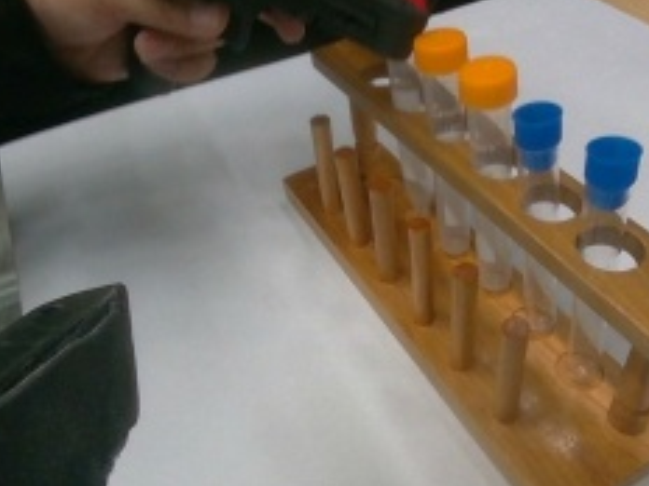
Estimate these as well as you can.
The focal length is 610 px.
Does the wooden rack at column 572, row 439 appear somewhere other than left of the photo's centre?
Answer: yes
Suppose a sheet of paper hides the photo's left half. Would most of the wooden rack at column 572, row 439 be hidden?
Answer: no
